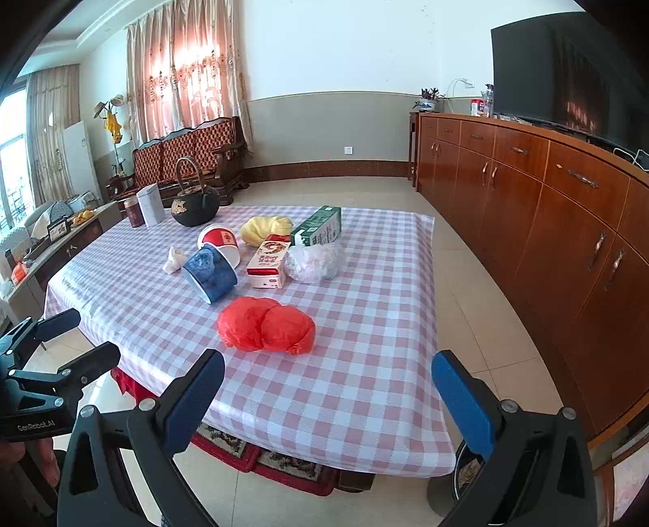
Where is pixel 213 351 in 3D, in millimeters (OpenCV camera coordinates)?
(-51, 32, 100)

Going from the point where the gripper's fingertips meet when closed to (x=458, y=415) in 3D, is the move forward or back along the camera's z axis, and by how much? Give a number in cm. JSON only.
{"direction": "back", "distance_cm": 5.3}

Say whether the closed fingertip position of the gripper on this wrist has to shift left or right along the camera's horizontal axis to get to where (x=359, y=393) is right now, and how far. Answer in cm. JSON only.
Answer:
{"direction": "right", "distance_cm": 3.1}

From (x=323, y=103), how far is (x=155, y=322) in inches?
103.59

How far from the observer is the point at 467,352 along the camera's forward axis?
0.75m

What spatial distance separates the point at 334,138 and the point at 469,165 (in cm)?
165.9

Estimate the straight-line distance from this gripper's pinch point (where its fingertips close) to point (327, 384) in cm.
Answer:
12.4

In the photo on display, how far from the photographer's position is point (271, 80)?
1972 mm

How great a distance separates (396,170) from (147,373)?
9.292ft

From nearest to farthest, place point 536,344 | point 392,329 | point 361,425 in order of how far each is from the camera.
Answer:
point 361,425 → point 392,329 → point 536,344

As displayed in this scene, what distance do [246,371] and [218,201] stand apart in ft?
1.74

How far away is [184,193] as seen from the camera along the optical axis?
56.8 cm

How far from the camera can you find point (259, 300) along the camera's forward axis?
0.907 ft

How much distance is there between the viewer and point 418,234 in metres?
0.48

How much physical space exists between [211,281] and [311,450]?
243 millimetres

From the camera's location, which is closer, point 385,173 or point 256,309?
point 256,309

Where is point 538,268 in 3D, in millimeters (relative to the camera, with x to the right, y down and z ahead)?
(812, -43, 701)

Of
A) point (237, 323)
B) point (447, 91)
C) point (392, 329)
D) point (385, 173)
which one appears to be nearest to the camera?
point (237, 323)

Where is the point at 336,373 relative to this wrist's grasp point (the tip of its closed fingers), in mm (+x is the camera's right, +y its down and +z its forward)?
(9, 59, 114)

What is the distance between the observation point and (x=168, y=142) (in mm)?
2179

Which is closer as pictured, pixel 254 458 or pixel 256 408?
pixel 256 408

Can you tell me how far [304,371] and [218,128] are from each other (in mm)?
2805

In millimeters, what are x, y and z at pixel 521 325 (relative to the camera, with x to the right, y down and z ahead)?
(821, 194, 804)

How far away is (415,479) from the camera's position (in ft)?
1.47

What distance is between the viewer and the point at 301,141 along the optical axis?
2.39m

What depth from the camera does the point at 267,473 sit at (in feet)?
1.37

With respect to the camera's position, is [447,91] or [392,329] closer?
[392,329]
